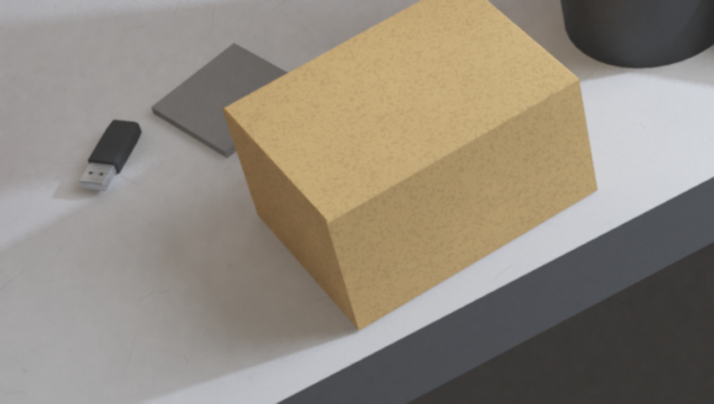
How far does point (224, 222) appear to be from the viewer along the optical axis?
871mm

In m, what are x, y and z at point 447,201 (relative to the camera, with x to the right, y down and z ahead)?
(0.035, 0.000, 0.796)

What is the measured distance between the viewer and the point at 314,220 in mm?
783

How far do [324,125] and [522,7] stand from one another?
0.162m

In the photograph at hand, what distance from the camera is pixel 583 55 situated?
2.952 feet

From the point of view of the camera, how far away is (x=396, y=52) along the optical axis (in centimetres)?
82.9

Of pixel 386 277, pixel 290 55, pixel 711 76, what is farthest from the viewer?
pixel 290 55

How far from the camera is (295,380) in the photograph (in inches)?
31.50

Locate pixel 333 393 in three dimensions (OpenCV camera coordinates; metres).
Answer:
(-0.006, 0.049, 0.523)

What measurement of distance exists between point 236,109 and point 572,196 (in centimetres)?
14.0

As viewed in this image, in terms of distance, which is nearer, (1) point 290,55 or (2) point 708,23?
(2) point 708,23

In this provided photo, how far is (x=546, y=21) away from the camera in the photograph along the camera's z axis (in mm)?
921

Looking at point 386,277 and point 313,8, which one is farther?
point 313,8

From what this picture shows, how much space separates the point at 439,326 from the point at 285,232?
0.312 meters

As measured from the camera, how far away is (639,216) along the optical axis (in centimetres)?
54.5

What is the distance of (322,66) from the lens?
0.832 meters

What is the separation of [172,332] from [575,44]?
221 millimetres
